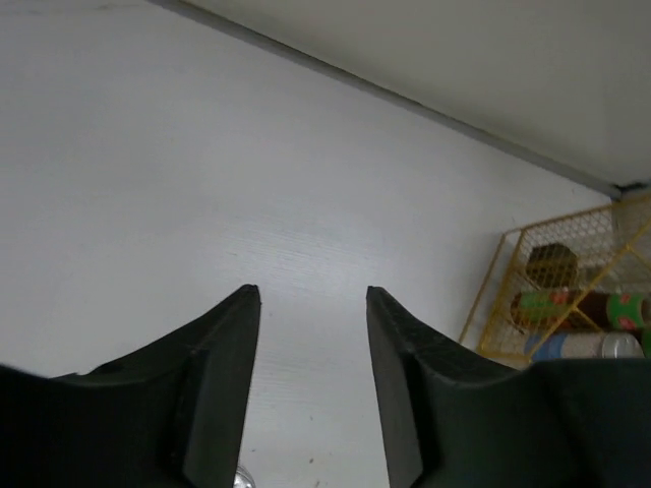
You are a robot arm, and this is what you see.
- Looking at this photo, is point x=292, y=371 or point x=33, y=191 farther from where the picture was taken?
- Point x=292, y=371.
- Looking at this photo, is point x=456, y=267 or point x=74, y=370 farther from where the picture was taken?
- Point x=456, y=267.
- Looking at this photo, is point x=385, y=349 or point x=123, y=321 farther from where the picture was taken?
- Point x=123, y=321.
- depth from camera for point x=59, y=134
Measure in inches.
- 15.9 inches.
